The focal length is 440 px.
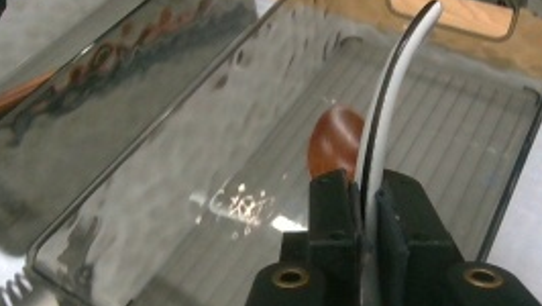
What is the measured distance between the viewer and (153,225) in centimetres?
23.7

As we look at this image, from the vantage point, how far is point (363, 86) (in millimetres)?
309

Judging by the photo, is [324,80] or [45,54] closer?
[324,80]

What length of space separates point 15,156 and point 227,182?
11.2 cm

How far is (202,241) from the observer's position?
0.255 m

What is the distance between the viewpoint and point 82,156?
282 millimetres

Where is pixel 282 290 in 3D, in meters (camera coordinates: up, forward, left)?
(-0.021, 0.067, -0.002)

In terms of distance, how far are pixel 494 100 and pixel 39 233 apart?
0.296 metres

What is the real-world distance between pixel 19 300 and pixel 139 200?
0.084 metres

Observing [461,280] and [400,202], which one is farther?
[400,202]

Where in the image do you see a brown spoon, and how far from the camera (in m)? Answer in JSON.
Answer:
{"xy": [335, 141], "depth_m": 0.256}

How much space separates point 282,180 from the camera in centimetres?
27.1

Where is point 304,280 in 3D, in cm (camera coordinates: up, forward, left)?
(-2.0, 6.9, -0.5)

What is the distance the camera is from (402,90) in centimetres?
30.0

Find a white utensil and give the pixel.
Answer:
(396, 84)

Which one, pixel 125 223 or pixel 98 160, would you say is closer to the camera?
pixel 125 223

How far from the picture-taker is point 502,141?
0.259 metres

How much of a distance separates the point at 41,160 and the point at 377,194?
22.4cm

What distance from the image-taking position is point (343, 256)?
7.5 centimetres
